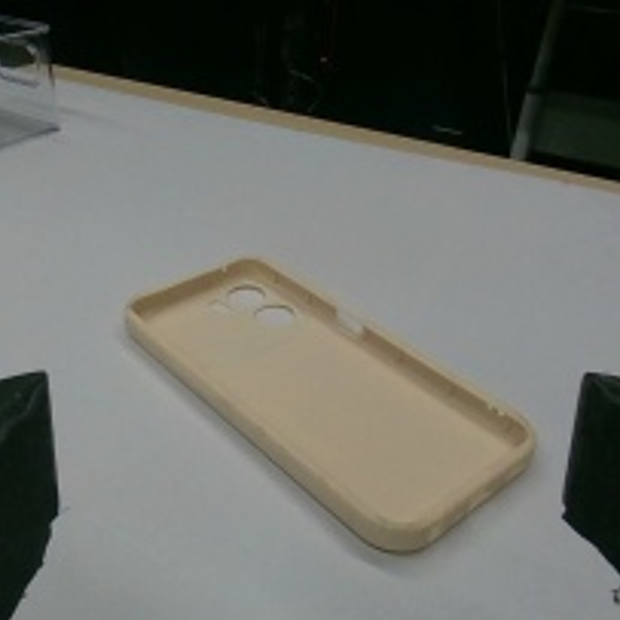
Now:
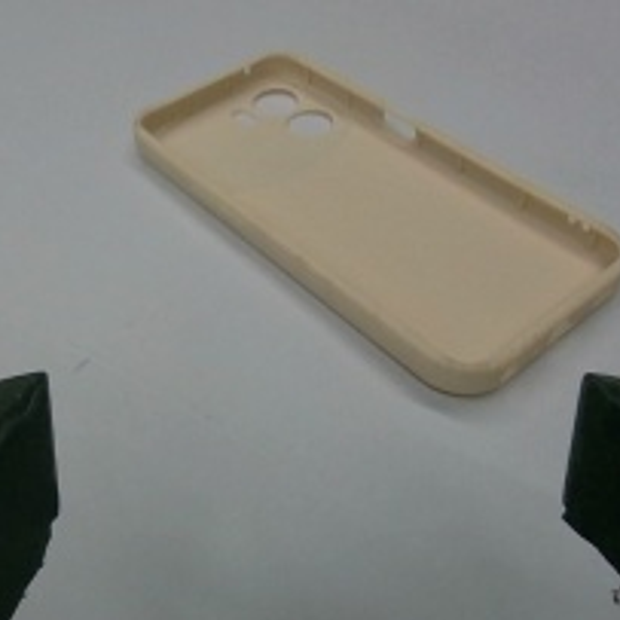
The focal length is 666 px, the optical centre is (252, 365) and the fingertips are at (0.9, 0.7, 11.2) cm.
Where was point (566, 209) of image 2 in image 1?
[485, 397]
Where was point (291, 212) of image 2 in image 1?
[255, 389]
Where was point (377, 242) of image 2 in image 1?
[326, 418]
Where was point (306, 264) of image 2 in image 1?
[266, 433]
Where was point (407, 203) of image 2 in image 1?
[354, 386]
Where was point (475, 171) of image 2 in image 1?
[411, 363]
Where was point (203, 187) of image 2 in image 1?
[180, 364]
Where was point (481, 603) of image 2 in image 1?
out of view
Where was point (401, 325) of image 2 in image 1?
[343, 488]
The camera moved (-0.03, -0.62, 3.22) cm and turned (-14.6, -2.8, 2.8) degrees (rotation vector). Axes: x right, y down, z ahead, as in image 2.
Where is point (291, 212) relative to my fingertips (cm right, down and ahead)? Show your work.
Same point in image 1: (255, 389)
Lens distortion: small
Corrected for the turn = (255, 389) rotated by (14.6, 2.8, -2.8) degrees = (285, 216)
Parallax in x = 285 - 291 = -6 px, too small to triangulate
Depth ≈ 22.7 cm
Right of the camera = (x - centre x) · depth / focal length = (291 - 252) · 22.7 / 666 = 1.3 cm
Down from the camera = (y - centre y) · depth / focal length = (212 - 365) · 22.7 / 666 = -5.2 cm
From the fingertips = (right, down, depth) - fingertips = (1.3, -5.2, 22.7) - (0.9, 0.7, 11.2) = (0.4, -5.9, 11.5) cm
Would the fingertips close on that exact spot? no
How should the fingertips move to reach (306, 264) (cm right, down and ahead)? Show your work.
Same point in image 1: (266, 433)
Lens distortion: small
Corrected for the turn = (266, 433) rotated by (14.6, 2.8, -2.8) degrees = (298, 261)
Parallax in x = 298 - 306 = -8 px, too small to triangulate
Depth ≈ 20.1 cm
Right of the camera = (x - centre x) · depth / focal length = (306 - 252) · 20.1 / 666 = 1.6 cm
Down from the camera = (y - centre y) · depth / focal length = (264 - 365) · 20.1 / 666 = -3.0 cm
From the fingertips = (right, down, depth) - fingertips = (1.6, -3.0, 20.1) - (0.9, 0.7, 11.2) = (0.7, -3.7, 8.9) cm
Would the fingertips close on that exact spot? no
